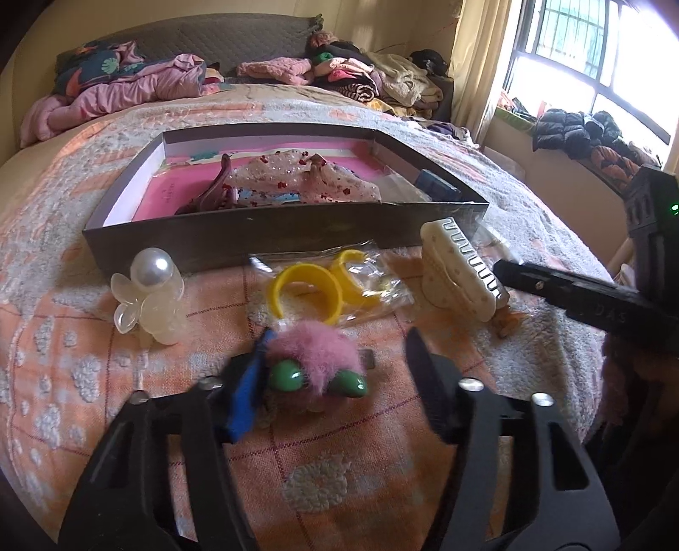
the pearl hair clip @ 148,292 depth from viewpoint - 10 cm
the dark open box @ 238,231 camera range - 13 cm
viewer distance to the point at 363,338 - 13 cm
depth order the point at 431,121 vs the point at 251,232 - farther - the point at 431,121
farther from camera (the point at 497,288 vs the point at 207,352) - the point at 497,288
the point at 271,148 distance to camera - 30 cm
